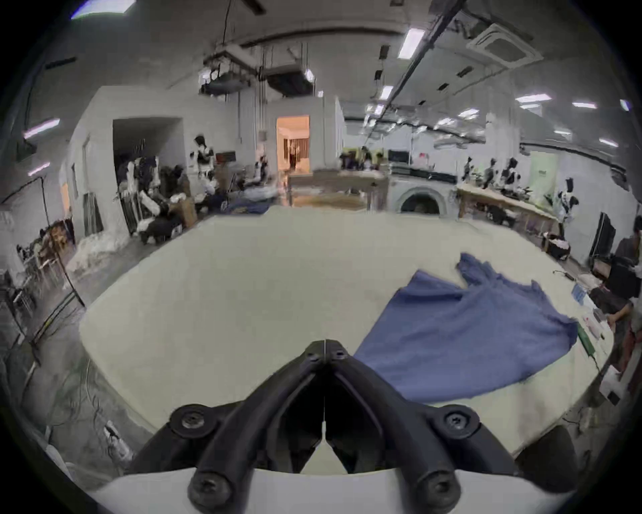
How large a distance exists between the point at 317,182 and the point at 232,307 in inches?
54.47

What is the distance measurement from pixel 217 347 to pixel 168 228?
8.355ft

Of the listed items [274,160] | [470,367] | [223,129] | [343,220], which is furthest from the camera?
[274,160]

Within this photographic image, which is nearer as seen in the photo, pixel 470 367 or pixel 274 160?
pixel 470 367

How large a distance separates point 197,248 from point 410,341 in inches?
26.80

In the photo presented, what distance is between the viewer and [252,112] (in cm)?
444.0

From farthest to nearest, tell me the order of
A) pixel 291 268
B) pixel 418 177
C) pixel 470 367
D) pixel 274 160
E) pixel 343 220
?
pixel 274 160 > pixel 418 177 > pixel 343 220 > pixel 291 268 > pixel 470 367

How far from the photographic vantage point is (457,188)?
3.965 feet

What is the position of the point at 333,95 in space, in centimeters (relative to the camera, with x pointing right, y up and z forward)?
(37.2, 509.5, 456.4)

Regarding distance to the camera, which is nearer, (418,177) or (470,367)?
(470,367)

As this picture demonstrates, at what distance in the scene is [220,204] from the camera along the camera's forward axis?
315.2 cm

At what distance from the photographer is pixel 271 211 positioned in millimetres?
967

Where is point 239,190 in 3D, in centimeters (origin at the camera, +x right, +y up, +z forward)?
(-191.7, 157.2, 403.0)

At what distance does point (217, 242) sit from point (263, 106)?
21.249ft

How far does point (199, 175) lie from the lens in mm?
2870

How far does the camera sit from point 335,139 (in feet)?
17.38

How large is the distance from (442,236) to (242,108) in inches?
255.20

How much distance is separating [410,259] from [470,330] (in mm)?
293

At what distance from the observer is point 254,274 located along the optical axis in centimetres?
45.8

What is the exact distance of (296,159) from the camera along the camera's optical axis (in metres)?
5.80

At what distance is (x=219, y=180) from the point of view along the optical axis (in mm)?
3785

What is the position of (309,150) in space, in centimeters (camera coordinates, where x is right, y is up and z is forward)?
(-38.7, 346.8, 555.8)

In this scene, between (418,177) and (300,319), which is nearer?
(300,319)
